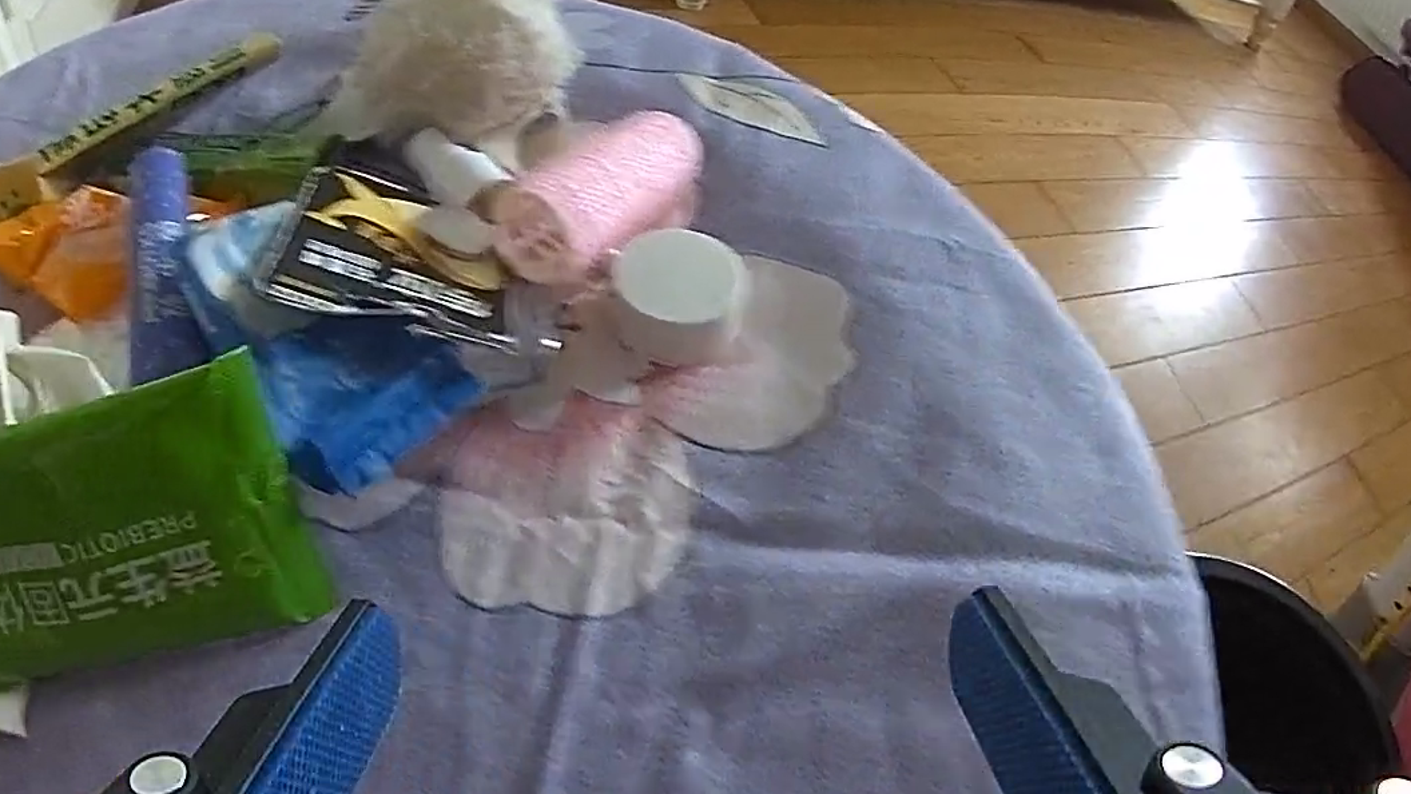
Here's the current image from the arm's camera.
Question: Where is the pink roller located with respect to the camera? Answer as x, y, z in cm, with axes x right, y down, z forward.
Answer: (-1.2, -5.9, 22.3)

